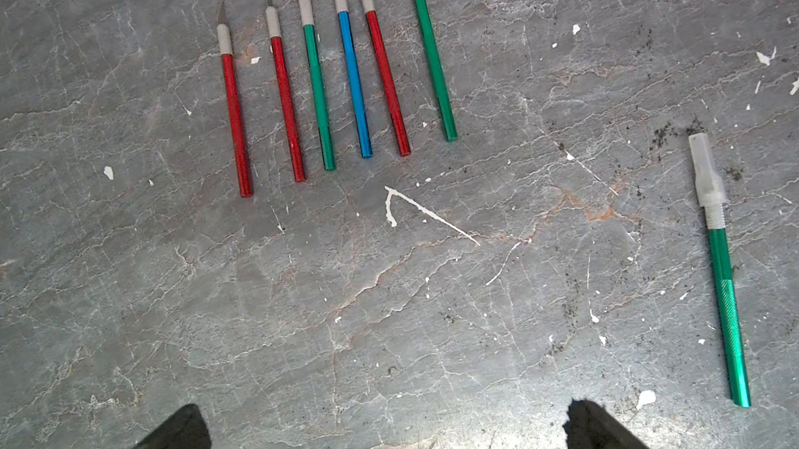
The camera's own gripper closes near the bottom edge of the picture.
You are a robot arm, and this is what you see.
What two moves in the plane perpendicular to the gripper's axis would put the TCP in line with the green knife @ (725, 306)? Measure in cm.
19.3 cm to the right, 5.0 cm down
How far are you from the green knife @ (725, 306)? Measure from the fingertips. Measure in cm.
approx. 22.7 cm
